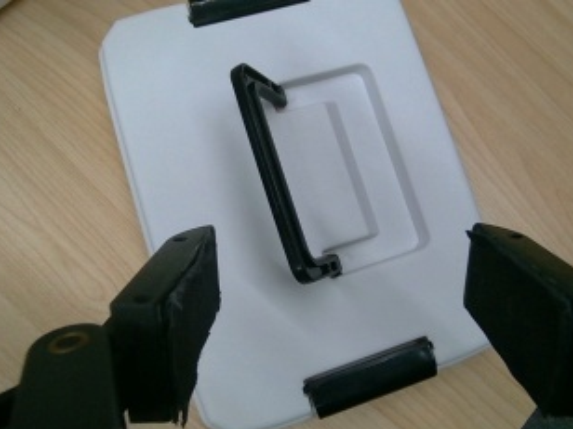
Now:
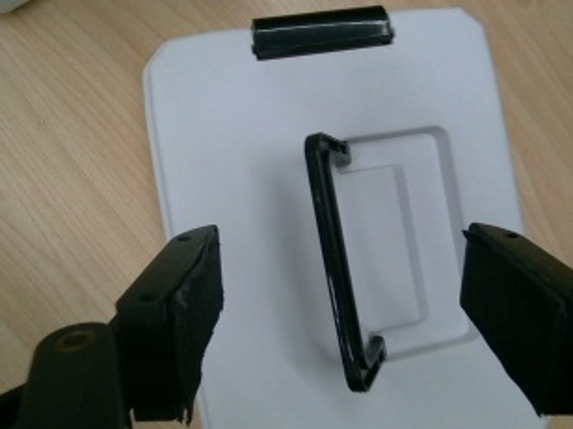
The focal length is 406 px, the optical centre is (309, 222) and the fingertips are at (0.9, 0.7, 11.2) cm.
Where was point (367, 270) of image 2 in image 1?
[313, 194]
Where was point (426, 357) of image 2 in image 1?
[381, 268]
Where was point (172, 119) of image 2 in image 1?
[125, 85]
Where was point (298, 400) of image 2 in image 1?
[261, 314]
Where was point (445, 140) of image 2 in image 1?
[369, 74]
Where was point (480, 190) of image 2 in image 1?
[408, 113]
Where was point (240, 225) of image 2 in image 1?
[196, 176]
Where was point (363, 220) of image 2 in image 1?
[304, 151]
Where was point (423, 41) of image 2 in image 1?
out of view
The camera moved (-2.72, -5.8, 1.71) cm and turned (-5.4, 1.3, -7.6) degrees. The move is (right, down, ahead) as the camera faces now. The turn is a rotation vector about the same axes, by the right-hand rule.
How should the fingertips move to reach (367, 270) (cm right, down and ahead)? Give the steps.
Match in image 1: (313, 194)
Lens distortion: small
With the camera's turn undone = (313, 194) rotated by (5.4, -1.3, 7.6) degrees = (310, 155)
Shift in y = 155 - 270 = -115 px
Pixels from centre = 155 - 222 = -67 px
Depth = (focal length · move down - pixels from centre · move ahead) / shift = (406 · (-5.8) - (-67) · 1.71) / (-115) = (-2354.8 - (-114.57)) / (-115) = -2240.23 / (-115) = 19.5 cm
Right of the camera = (x - centre x) · depth / focal length = (367 - 309) · 19.5 / 406 = 2.8 cm
Down from the camera = (y - centre y) · depth / focal length = (270 - 222) · 19.5 / 406 = 2.3 cm
From the fingertips = (right, down, depth) - fingertips = (2.8, 2.3, 19.5) - (0.9, 0.7, 11.2) = (1.9, 1.6, 8.3) cm
Between the fingers? no
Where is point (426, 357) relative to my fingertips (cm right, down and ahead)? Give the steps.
Match in image 1: (381, 268)
Lens distortion: small
With the camera's turn undone = (381, 268) rotated by (5.4, -1.3, 7.6) degrees = (367, 238)
Shift in y = 238 - 357 = -119 px
Pixels from centre = 238 - 222 = 16 px
Depth = (focal length · move down - pixels from centre · move ahead) / shift = (406 · (-5.8) - 16 · 1.71) / (-119) = (-2354.8 - 27.36) / (-119) = -2382.16 / (-119) = 20.0 cm
Right of the camera = (x - centre x) · depth / focal length = (426 - 309) · 20.0 / 406 = 5.8 cm
Down from the camera = (y - centre y) · depth / focal length = (357 - 222) · 20.0 / 406 = 6.7 cm
From the fingertips = (right, down, depth) - fingertips = (5.8, 6.7, 20.0) - (0.9, 0.7, 11.2) = (4.9, 6.0, 8.8) cm
Between the fingers? no
